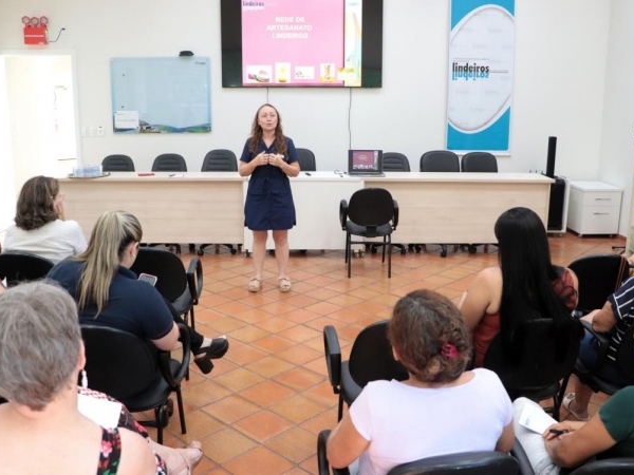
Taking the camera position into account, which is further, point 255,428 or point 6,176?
point 6,176

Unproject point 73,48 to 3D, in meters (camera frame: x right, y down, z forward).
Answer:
(-2.99, -2.33, 7.98)

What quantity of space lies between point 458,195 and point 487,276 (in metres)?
4.14

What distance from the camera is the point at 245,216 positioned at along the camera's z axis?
5.29m

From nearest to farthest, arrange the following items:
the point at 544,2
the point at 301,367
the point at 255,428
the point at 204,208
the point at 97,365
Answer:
the point at 97,365 < the point at 255,428 < the point at 301,367 < the point at 204,208 < the point at 544,2

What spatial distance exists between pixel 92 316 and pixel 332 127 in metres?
5.95

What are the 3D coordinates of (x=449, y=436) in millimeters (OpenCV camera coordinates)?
(330, 495, 1590)

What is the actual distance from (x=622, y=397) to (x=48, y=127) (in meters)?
10.0

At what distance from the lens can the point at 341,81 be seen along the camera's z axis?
790 centimetres

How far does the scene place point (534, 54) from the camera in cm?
794

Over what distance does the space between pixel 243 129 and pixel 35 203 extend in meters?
4.83

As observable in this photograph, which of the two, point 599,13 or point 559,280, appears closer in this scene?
point 559,280

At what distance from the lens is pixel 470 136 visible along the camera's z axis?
8108 mm

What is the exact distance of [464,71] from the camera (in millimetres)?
7962

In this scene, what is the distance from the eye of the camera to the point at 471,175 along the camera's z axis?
6597mm

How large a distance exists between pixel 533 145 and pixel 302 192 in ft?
11.5

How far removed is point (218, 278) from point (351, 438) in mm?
4230

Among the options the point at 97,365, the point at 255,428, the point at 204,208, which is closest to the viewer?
the point at 97,365

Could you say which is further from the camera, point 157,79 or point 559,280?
point 157,79

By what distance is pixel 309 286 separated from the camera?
5.48 meters

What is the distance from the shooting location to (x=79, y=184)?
21.1 feet

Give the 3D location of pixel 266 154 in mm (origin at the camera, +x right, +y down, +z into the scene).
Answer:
(-386, -640, 4973)

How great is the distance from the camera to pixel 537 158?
8.19 metres
